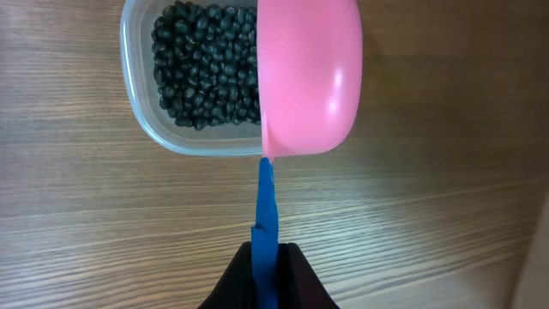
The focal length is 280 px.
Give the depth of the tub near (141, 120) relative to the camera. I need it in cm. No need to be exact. Around 18 cm
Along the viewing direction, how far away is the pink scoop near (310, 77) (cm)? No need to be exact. Around 11 cm
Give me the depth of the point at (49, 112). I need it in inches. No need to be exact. Around 9 in
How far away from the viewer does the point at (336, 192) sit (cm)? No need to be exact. Around 32 cm
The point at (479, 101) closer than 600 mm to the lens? Yes
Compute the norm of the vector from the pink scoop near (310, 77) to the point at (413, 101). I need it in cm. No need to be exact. Around 26 cm
